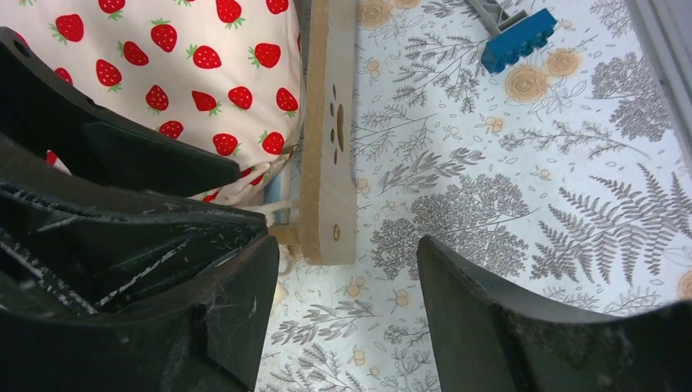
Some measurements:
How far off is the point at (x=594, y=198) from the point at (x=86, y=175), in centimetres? 38.7 centimetres
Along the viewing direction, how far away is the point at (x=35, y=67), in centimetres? 14.4 centimetres
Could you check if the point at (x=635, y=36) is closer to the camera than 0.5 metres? Yes
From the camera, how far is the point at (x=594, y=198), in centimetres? 32.3 centimetres
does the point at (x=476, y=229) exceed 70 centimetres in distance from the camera No
